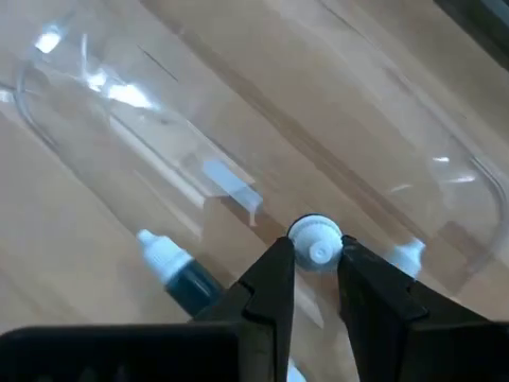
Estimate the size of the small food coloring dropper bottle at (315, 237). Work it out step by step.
Actual size ≈ 1.7 cm
Edge pixels: (315, 214), (315, 271)
Size in pixels = 271 − 214 = 57 px
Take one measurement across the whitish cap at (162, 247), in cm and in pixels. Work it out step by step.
Actual size ≈ 1.4 cm
Edge pixels: (148, 263), (171, 239)
Size in pixels = √((171 − 148)² + (263 − 239)²) = 33 px
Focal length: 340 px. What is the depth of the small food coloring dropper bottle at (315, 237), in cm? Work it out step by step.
Distance = focal length × actual size / size in pixels = 340 × 1.7 / 57 = 10.1 cm
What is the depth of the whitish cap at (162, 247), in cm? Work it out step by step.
Distance = focal length × actual size / size in pixels = 340 × 1.4 / 33 = 14.4 cm
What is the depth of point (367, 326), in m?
0.08
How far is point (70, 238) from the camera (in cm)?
17.0
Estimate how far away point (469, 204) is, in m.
0.16
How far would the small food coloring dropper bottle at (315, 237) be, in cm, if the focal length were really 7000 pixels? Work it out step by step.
Distance = focal length × actual size / size in pixels = 7000 × 1.7 / 57 = 208.8 cm
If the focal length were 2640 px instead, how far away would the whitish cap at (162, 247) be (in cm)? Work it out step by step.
Distance = focal length × actual size / size in pixels = 2640 × 1.4 / 33 = 112.0 cm
